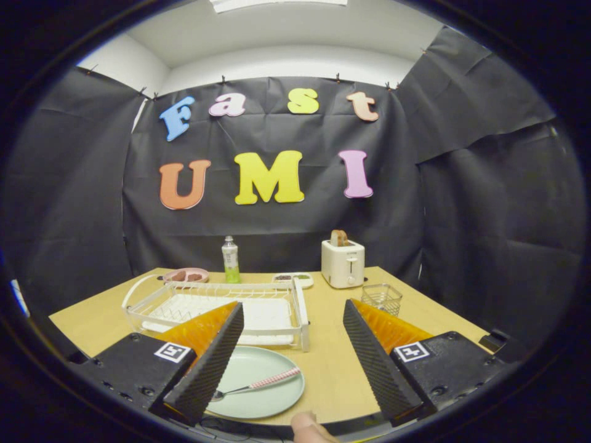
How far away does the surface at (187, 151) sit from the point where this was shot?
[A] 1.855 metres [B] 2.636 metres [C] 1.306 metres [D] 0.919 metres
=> [D]
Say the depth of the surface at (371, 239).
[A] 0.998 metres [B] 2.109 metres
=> [A]
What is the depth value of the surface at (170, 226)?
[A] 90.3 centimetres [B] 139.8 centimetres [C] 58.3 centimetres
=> [A]
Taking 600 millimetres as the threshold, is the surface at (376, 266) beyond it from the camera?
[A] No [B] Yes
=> [B]
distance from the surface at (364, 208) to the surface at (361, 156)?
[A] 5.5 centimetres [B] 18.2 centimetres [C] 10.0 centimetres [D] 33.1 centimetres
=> [D]
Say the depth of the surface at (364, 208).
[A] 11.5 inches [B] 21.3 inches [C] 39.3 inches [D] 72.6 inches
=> [C]
